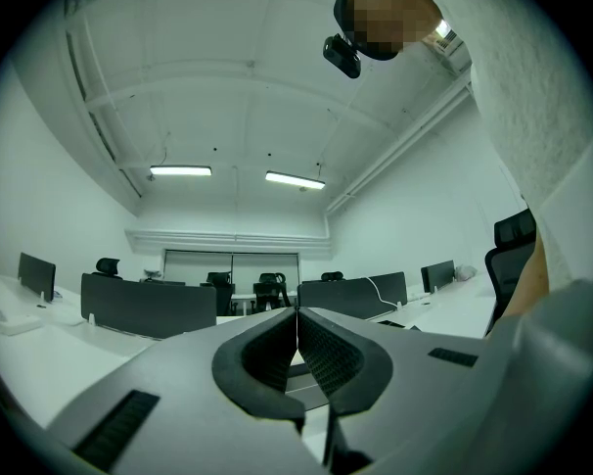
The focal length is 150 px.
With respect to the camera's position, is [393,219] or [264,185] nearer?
[393,219]

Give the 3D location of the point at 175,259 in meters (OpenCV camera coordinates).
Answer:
(-3.109, 0.559, 3.159)

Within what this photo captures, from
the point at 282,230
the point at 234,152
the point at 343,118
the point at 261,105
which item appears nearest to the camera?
the point at 261,105

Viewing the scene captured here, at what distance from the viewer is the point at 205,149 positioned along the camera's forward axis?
93.71 inches

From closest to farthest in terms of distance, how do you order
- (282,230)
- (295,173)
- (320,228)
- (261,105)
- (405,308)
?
(405,308) → (261,105) → (295,173) → (282,230) → (320,228)

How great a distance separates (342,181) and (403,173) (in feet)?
4.995

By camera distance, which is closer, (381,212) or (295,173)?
(381,212)

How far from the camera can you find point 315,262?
4183 millimetres

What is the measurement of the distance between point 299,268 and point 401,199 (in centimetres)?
296.5

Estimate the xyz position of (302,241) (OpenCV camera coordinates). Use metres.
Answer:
(0.165, 0.102, 3.802)

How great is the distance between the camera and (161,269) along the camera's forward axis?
2893 mm

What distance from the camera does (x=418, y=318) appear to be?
0.550 m

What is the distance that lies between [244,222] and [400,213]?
11.309 ft

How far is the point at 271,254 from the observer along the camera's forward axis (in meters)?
4.052

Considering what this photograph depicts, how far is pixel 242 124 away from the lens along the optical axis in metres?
2.049

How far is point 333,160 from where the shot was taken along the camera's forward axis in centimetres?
297.5

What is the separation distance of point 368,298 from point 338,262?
334.3 centimetres

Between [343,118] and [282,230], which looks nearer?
[343,118]

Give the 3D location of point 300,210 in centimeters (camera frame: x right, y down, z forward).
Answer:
(12.8, -79.8, 423.3)

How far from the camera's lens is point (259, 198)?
3900 mm

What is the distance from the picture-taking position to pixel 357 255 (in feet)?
10.982

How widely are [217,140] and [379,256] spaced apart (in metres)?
3.874

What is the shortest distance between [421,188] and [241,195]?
12.967ft
